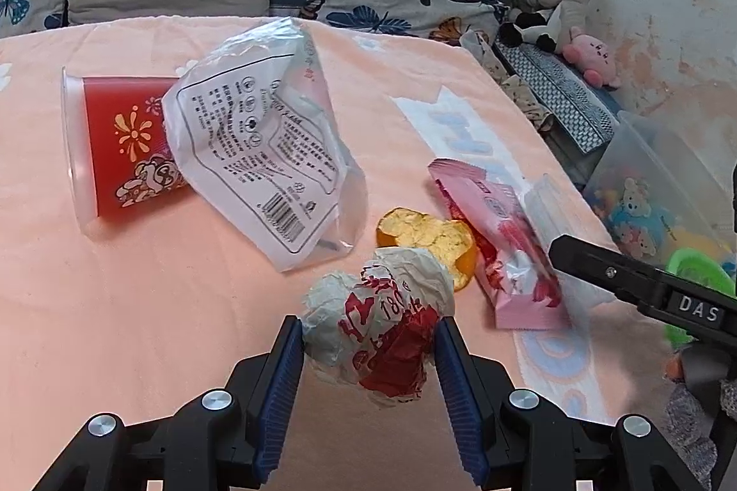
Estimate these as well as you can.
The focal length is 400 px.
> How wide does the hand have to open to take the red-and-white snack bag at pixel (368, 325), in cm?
4.0cm or so.
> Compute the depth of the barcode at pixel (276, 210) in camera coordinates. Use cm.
The barcode at pixel (276, 210) sits about 19.1cm away.
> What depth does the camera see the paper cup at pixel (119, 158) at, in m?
The paper cup at pixel (119, 158) sits about 0.158m away.
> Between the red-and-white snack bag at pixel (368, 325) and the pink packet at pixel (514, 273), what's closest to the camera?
the red-and-white snack bag
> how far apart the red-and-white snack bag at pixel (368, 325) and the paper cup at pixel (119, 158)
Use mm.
~140mm
